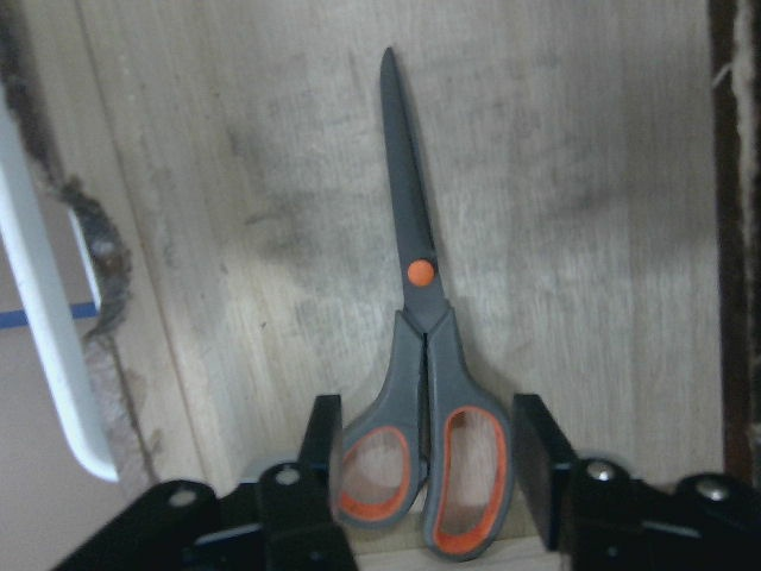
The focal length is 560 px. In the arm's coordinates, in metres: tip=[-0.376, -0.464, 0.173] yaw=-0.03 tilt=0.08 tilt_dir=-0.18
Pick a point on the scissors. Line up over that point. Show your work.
Scissors: at (429, 391)
Going straight down, the gripper lands at: (411, 353)
Error right in the picture ≈ 0.006 m
Error up in the picture ≈ -0.015 m
Picture right, in the arm's axes = (cos(yaw), sin(yaw)) = (cos(-0.03), sin(-0.03)) = (1.000, -0.030)
Picture up, in the arm's axes = (-sin(yaw), cos(yaw)) = (0.030, 1.000)
Move = error right × picture right + error up × picture up = 0.006 × (1.000, -0.030) + (-0.015) × (0.030, 1.000) = (0.006, -0.015) m
Target = tip + move = (-0.376, -0.464) + (0.006, -0.015) = (-0.370, -0.479) m
Distance to move = √(0.006² + (-0.015)²) = 0.016 m
Lined up to begin with (within 0.02 m)? 0.016 < 0.02, so yes
